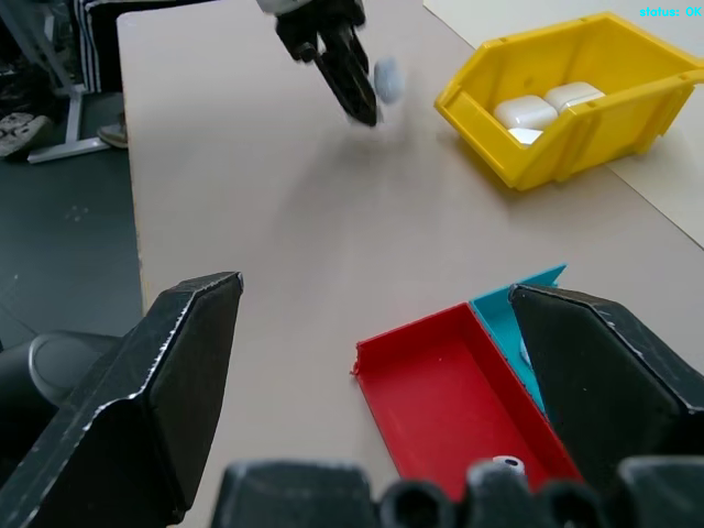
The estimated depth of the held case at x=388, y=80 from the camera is 35.3 cm.
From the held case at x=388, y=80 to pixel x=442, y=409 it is 25.8 cm.
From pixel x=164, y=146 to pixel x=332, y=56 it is 17.9 cm.
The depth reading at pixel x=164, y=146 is 39.4 cm.
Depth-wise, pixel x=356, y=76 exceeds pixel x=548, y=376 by 24.0 cm.
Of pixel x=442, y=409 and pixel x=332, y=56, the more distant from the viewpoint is pixel x=332, y=56.
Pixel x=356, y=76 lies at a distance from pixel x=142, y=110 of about 24.1 cm.
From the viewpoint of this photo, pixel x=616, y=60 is 36.3 cm away.
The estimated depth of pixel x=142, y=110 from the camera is 43.6 cm.
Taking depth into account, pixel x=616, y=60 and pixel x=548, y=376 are 38.7 cm apart.
